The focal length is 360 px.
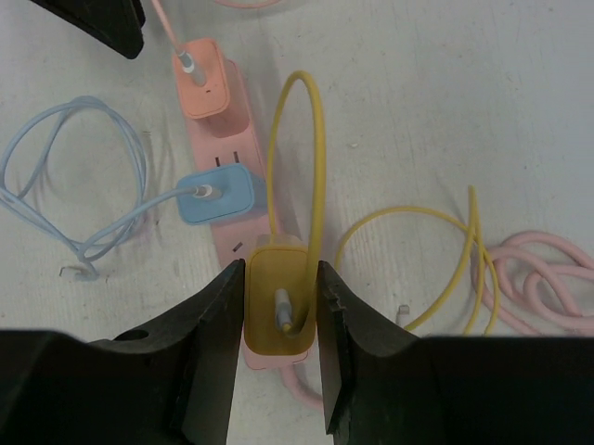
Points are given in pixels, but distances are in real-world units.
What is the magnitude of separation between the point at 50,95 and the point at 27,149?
45 mm

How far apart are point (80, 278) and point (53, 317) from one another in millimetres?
37

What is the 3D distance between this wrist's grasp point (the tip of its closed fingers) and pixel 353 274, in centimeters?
11.8

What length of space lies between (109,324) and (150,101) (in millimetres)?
168

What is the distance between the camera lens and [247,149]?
233 millimetres

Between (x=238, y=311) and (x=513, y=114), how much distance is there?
0.236 m

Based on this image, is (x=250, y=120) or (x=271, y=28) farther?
(x=271, y=28)

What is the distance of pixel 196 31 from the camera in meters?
0.266

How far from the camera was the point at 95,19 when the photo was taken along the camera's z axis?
18.4 cm

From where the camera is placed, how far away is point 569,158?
0.810ft

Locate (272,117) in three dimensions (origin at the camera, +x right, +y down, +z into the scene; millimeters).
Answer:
(-18, -80, 262)

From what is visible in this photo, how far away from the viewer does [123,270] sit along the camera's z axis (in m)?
0.268

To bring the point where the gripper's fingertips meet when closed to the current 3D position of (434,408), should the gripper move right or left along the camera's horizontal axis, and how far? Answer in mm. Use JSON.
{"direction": "right", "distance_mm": 20}

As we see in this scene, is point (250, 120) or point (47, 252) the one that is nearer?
point (250, 120)

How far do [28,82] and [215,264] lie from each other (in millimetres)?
202

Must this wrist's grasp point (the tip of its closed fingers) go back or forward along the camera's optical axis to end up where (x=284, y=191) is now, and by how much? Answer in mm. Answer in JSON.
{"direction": "forward", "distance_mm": 111}

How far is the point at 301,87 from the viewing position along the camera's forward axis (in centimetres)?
26.1

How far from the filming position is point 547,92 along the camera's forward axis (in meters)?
0.249

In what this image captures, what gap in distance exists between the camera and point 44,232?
0.268 meters

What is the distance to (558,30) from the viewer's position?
0.816 feet

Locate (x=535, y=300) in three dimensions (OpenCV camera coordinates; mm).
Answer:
(150, 46, 226)

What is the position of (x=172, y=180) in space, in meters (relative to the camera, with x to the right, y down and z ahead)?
(-0.092, -0.035, 0.266)

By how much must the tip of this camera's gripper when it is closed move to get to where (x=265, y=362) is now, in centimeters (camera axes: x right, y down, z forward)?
(-1.4, 6.9, 8.2)

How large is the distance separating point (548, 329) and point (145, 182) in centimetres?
30.0
